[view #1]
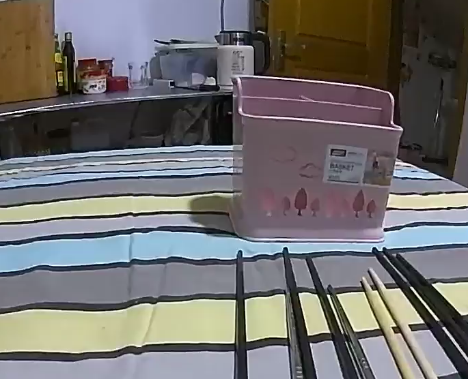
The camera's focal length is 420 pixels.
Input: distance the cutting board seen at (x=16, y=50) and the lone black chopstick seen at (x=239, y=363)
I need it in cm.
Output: 163.5
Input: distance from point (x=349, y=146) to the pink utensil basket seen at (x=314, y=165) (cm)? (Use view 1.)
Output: 3.6
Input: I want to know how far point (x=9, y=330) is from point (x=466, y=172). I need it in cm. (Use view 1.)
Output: 341.9
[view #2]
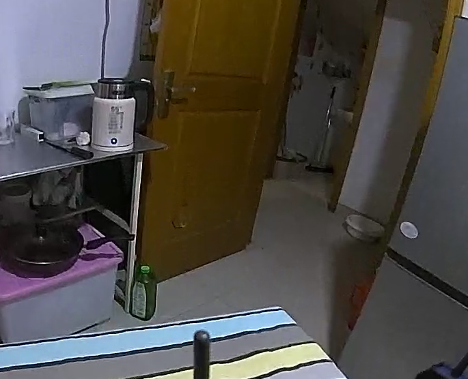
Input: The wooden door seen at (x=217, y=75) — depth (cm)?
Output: 175.1
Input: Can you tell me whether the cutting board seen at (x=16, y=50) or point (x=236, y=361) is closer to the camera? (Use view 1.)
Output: point (x=236, y=361)
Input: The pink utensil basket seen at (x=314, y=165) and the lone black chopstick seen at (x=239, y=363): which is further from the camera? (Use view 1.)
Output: pink utensil basket
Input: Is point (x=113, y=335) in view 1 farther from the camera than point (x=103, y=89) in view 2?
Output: no
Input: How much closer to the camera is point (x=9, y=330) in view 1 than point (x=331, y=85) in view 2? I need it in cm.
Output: 394.8
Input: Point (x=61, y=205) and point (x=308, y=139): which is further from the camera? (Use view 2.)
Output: point (x=308, y=139)
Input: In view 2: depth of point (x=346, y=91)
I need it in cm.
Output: 407.7
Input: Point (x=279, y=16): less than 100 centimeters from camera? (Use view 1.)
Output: no
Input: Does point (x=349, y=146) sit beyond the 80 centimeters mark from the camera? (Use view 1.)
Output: no
